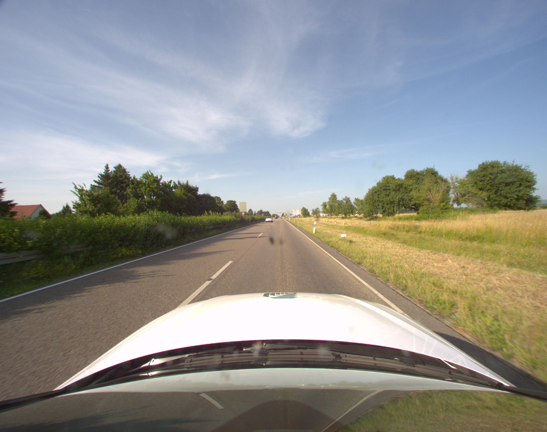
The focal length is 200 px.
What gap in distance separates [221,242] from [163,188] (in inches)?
1422

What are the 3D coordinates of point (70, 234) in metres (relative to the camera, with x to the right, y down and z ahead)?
(-6.21, 0.57, 6.16)

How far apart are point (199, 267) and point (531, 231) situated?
13134 millimetres

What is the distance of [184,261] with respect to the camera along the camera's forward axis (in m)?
7.11

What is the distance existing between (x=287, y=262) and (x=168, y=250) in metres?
6.29

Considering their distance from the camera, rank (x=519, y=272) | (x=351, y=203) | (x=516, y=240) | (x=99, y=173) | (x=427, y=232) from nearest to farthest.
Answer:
(x=519, y=272) → (x=516, y=240) → (x=427, y=232) → (x=99, y=173) → (x=351, y=203)

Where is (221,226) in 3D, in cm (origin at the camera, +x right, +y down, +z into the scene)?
(-592, 123, 2190)

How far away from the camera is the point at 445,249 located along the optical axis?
29.5 feet

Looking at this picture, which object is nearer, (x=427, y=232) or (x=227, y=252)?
(x=227, y=252)

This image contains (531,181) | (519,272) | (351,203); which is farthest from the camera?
(351,203)

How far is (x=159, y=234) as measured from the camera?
10598mm

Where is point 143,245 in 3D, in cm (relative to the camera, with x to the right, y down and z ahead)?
(-622, 139, 953)

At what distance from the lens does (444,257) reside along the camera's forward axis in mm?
7714

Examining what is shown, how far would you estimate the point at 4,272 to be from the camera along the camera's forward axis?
4909mm

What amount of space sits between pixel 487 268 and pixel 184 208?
53357 millimetres

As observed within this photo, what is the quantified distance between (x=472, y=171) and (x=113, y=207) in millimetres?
60414

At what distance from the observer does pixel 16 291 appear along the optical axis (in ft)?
13.9

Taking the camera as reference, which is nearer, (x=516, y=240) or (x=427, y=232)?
(x=516, y=240)

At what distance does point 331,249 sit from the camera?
30.2 ft

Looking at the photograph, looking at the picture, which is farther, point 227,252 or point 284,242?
point 284,242

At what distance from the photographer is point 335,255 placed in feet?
25.5

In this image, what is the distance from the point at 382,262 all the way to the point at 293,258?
2.97 m

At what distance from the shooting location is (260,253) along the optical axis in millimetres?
8385
